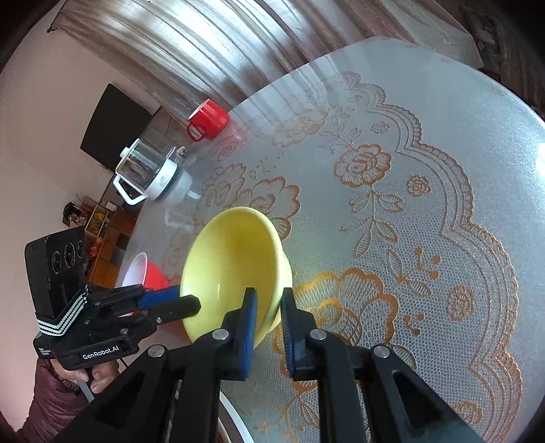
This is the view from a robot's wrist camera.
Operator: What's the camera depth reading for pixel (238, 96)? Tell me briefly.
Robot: About 1.327 m.
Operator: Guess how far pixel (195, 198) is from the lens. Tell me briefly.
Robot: Somewhere near 0.362 m.
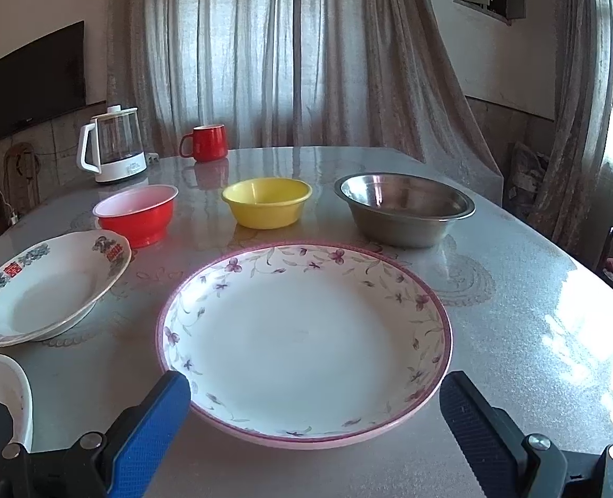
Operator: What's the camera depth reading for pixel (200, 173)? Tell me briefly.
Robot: About 0.653 m.
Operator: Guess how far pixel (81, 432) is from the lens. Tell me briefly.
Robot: Somewhere near 0.142 m.
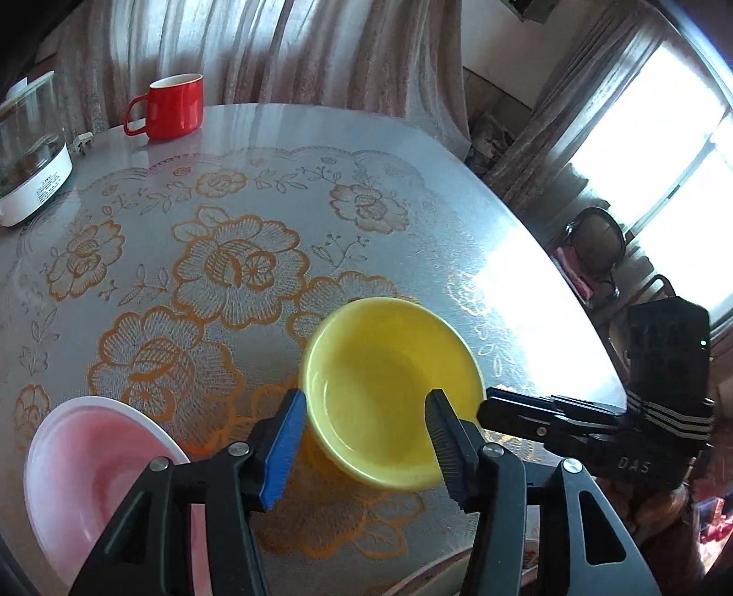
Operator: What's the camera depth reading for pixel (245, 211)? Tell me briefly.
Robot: About 0.229 m.
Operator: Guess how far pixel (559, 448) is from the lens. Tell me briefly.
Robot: Somewhere near 0.104 m.
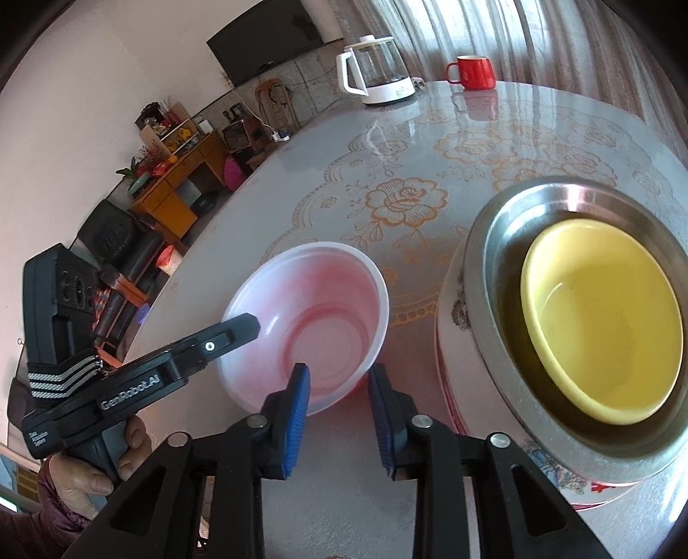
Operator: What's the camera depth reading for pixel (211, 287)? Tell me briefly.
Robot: About 0.288 m.
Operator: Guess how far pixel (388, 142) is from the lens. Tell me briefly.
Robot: Somewhere near 0.338 m.
